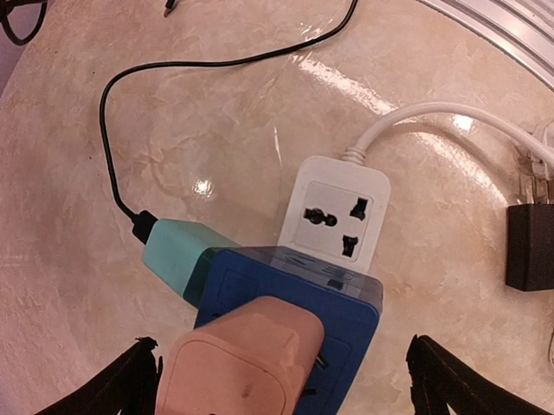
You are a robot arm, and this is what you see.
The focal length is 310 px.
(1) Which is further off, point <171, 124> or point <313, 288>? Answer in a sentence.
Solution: Comparing point <171, 124> with point <313, 288>, the object at greater depth is point <171, 124>.
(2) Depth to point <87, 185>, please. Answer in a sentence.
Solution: The distance between the lens and point <87, 185> is 23.9 cm.
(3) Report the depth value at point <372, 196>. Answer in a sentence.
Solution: Along the camera's viewing axis, point <372, 196> is 14.7 cm out.
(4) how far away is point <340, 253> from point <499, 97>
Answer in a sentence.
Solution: distance from point <499, 97> to point <340, 253> is roughly 15.0 cm
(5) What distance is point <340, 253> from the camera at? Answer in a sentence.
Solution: The distance from the camera to point <340, 253> is 14.9 cm.
